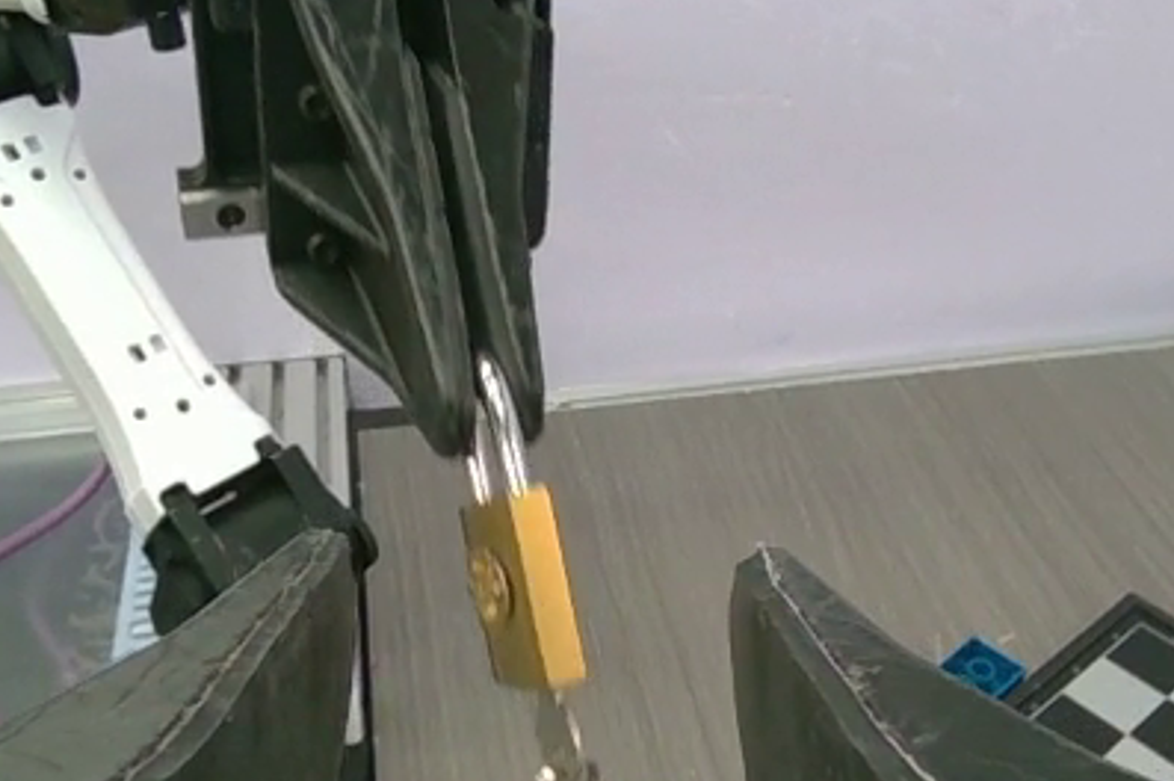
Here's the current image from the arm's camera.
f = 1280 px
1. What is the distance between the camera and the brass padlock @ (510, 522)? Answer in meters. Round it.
Close to 0.20 meters.
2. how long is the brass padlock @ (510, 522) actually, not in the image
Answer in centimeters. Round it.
3 centimeters.
